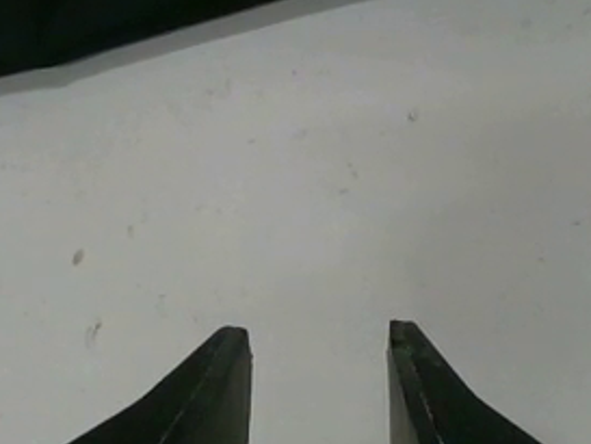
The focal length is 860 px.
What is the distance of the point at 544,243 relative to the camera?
205 mm

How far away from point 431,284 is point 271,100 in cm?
8.0

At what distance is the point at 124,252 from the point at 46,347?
45 millimetres

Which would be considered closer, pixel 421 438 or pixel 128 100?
pixel 421 438

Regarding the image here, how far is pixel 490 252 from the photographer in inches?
8.36

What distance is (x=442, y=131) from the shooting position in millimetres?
227

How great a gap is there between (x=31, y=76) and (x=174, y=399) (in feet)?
0.816

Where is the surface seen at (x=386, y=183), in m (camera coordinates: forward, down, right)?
(0.234, -0.011, 0.025)

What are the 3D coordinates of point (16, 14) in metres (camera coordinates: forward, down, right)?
(0.317, -0.075, -0.101)

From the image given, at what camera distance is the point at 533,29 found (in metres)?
0.218

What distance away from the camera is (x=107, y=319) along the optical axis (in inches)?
11.09

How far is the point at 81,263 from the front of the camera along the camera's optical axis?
0.965ft

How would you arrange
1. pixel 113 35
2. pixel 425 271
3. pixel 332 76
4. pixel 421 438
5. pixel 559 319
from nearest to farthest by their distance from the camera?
pixel 421 438 → pixel 559 319 → pixel 425 271 → pixel 332 76 → pixel 113 35

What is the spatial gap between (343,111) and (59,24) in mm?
117

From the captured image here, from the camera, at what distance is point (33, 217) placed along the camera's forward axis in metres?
0.313

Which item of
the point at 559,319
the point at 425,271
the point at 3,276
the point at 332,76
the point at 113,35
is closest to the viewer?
the point at 559,319

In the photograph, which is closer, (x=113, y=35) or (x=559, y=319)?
(x=559, y=319)

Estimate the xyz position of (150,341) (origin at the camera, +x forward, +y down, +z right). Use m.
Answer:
(0.269, 0.037, -0.045)

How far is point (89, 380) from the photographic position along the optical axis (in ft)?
0.920

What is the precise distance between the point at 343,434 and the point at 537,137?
0.092m

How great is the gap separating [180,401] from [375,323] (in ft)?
0.410

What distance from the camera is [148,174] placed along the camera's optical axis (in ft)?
0.934

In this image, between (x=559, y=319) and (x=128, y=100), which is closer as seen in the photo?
(x=559, y=319)
